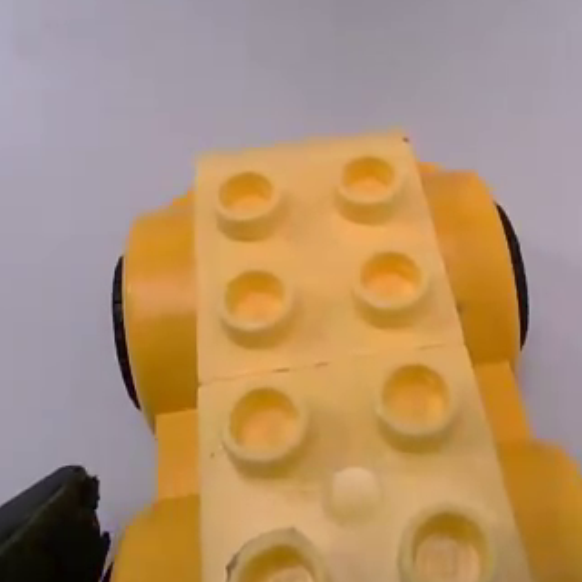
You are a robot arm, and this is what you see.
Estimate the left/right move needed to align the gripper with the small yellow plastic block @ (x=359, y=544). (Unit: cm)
left by 0.1
